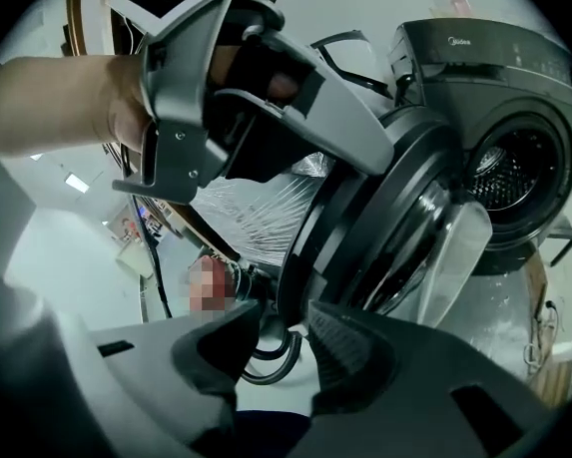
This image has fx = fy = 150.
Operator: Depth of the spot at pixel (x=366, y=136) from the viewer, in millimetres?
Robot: 87 mm
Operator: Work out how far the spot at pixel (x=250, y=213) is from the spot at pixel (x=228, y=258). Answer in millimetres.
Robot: 904 mm
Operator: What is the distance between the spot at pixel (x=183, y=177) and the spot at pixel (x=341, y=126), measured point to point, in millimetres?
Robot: 114 mm
